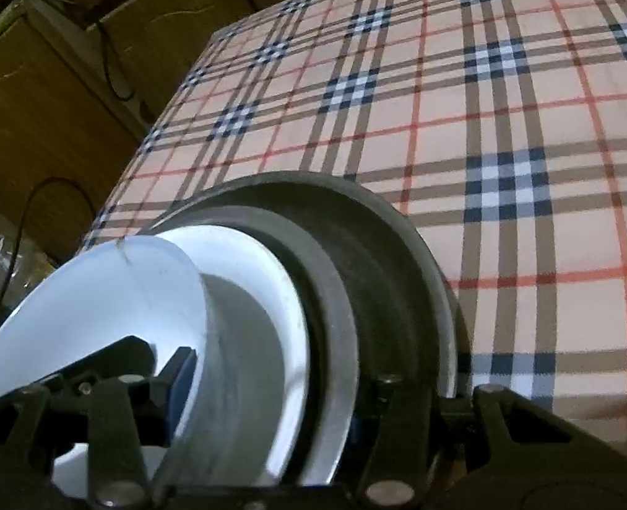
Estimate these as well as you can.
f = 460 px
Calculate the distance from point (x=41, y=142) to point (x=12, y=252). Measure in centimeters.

Approx. 26.5cm.

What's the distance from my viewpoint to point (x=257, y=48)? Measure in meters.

Approx. 0.415m.

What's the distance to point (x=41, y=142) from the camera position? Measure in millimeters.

Approx. 850mm.

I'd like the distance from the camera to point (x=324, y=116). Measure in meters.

Approx. 0.288m.

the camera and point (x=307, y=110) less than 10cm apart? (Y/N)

N.

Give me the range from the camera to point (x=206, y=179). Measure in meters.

Approx. 0.309m.

